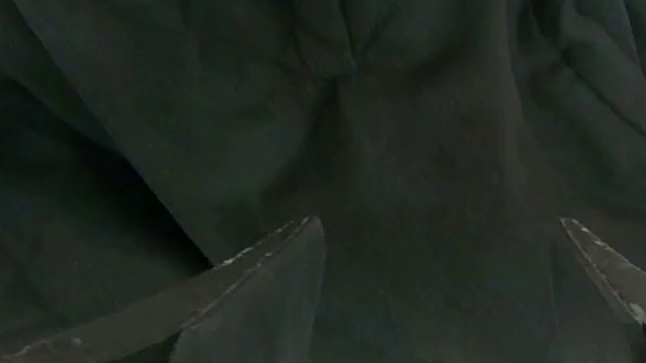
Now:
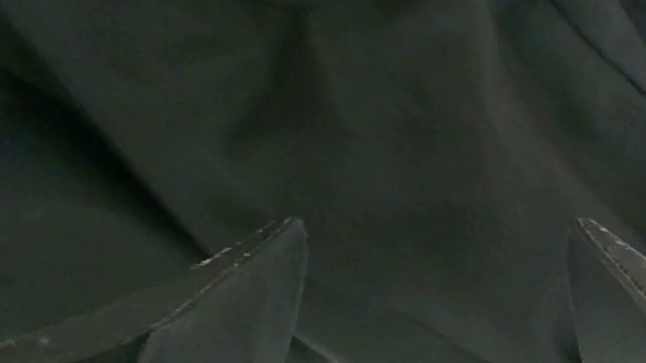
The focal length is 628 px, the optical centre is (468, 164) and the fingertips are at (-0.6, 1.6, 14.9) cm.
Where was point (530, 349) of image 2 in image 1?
out of view
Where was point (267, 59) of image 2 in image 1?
[302, 128]
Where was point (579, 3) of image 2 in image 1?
[600, 69]
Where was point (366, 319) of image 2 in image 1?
out of view
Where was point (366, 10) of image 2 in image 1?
[396, 81]
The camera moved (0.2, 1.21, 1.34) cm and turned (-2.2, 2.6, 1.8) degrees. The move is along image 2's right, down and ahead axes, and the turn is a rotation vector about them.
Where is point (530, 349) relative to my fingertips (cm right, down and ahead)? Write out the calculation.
Match in image 1: out of view, so can't triangulate
Depth by eye ≈ 22.8 cm
Right of the camera = (x − centre x) × depth / focal length = (530 − 468) × 22.8 / 628 = 2.3 cm
Down from the camera = (y − centre y) × depth / focal length = (349 − 164) × 22.8 / 628 = 6.7 cm
Offset = (right, down, depth) − fingertips = (2.3, 6.7, 22.8) − (-0.6, 1.6, 14.9) = (2.9, 5.1, 7.9) cm
Is that point where the fingertips would close? no
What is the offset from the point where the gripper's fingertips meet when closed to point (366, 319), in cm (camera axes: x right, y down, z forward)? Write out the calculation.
Match in image 1: out of view, so can't triangulate
Depth by eye ≈ 21.4 cm
Right of the camera = (x − centre x) × depth / focal length = (366 − 468) × 21.4 / 628 = -3.5 cm
Down from the camera = (y − centre y) × depth / focal length = (319 − 164) × 21.4 / 628 = 5.3 cm
Offset = (right, down, depth) − fingertips = (-3.5, 5.3, 21.4) − (-0.6, 1.6, 14.9) = (-2.9, 3.7, 6.5) cm
Is that point where the fingertips would close? no
